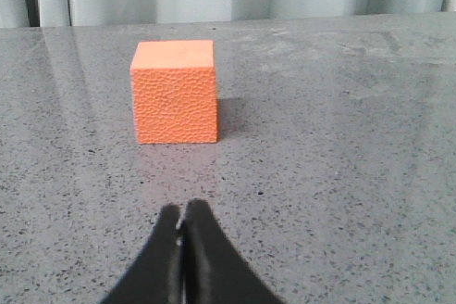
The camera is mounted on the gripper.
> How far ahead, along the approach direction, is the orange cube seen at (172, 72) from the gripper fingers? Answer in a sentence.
In the gripper's forward direction, the gap from the tips to the orange cube seen at (172, 72) measures 20.0 cm.
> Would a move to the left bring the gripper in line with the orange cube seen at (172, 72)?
yes
